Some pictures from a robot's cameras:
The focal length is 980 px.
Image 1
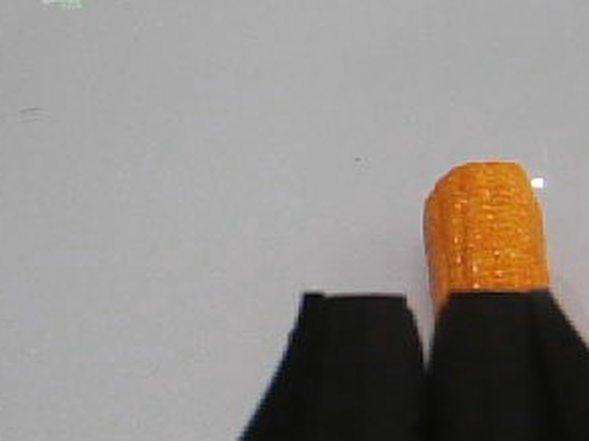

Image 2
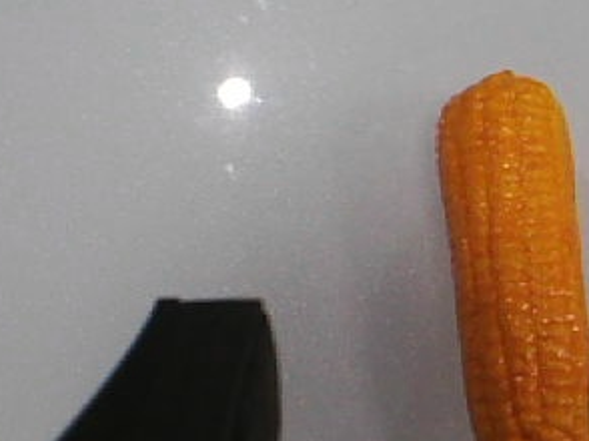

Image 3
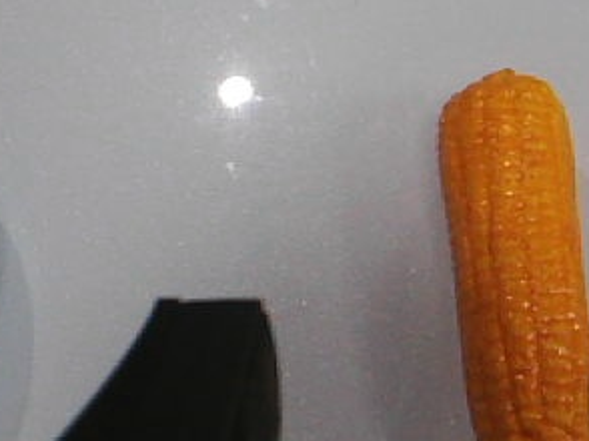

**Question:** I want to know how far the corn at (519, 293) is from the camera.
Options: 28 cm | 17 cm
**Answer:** 28 cm

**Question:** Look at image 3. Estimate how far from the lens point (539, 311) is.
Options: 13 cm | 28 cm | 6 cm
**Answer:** 28 cm

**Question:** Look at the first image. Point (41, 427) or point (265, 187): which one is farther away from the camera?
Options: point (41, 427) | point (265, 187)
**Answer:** point (265, 187)

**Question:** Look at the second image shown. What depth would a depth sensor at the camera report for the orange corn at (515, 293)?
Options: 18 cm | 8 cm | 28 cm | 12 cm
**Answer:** 28 cm

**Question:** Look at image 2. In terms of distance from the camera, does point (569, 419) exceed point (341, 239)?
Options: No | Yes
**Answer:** No

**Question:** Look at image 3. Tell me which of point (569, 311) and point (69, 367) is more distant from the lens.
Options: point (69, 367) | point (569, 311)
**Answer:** point (69, 367)

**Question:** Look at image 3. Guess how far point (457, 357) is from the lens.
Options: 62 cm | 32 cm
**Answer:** 32 cm

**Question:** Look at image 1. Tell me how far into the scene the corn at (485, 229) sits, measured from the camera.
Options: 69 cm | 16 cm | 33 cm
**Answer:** 33 cm

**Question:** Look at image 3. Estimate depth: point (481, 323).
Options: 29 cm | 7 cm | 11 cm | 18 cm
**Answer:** 29 cm

